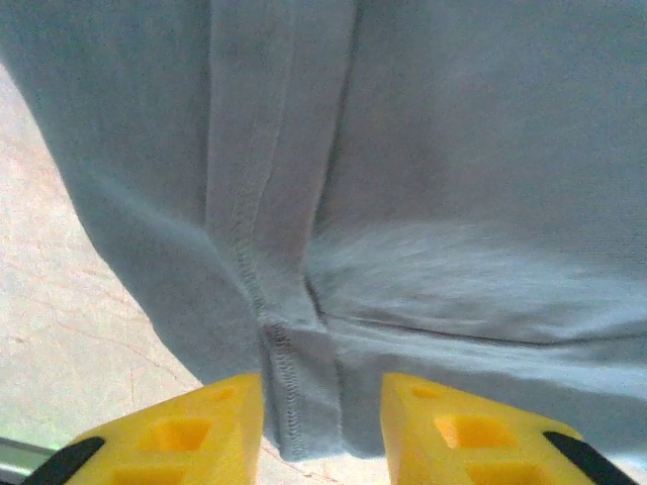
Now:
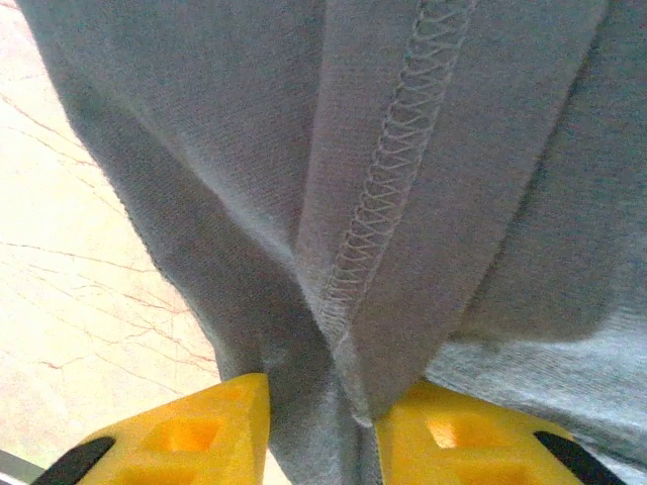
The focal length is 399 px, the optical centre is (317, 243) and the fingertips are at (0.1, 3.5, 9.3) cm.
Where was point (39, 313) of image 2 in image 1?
[7, 294]
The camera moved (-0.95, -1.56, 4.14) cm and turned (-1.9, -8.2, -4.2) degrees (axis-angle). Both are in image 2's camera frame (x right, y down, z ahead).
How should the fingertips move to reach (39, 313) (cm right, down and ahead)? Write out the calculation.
In image 1: (7, 294)
Lens distortion: small
Without the rotation = (7, 294) rotated by (1.9, 8.2, 4.2) degrees = (88, 258)
Disparity in y = 258 - 313 = -55 px
Pixels from centre = 258 - 243 = 15 px
Depth = (focal length * move down - pixels from centre * move ahead) / disparity = (399 * (-1.56) - 15 * 4.14) / (-55) = (-622.44 - 62.1) / (-55) = -684.54 / (-55) = 12.4 cm
Right of the camera ≈ -8.8 cm
Down from the camera ≈ 2.2 cm
From the fingertips = (right, down, depth) - fingertips = (-8.8, 2.2, 12.4) - (0.1, 3.5, 9.3) = (-8.9, -1.3, 3.1) cm
Would closing now pinch that exact spot? no
